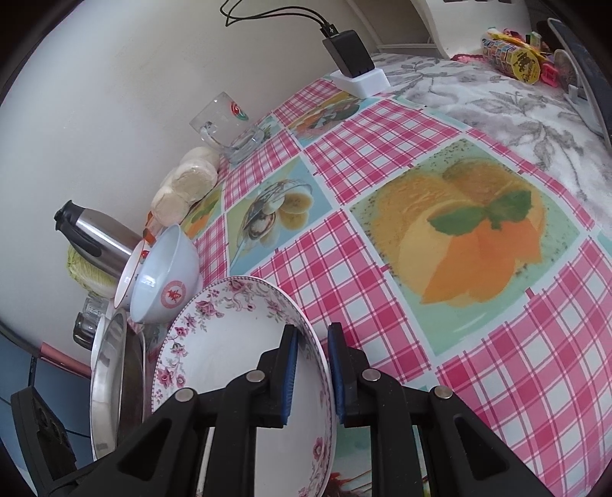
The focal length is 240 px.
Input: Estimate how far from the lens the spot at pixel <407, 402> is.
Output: 6.7cm
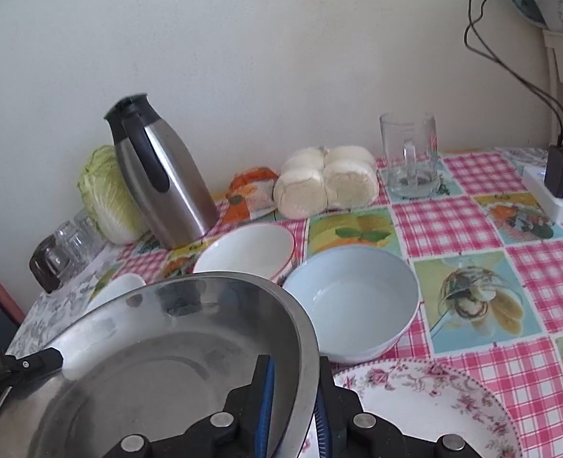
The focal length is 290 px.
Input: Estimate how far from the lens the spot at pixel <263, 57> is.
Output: 49.9cm
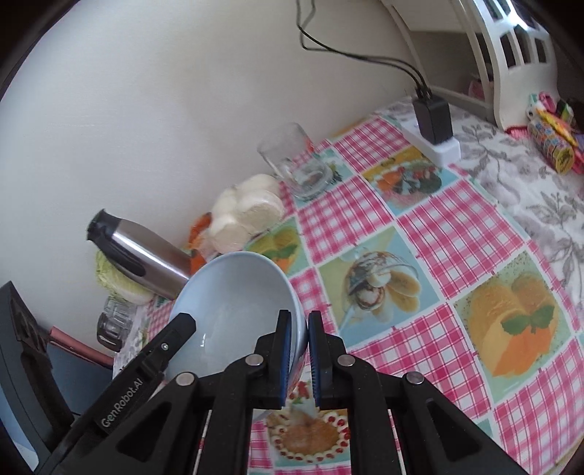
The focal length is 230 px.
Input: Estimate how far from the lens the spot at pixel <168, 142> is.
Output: 41.8cm
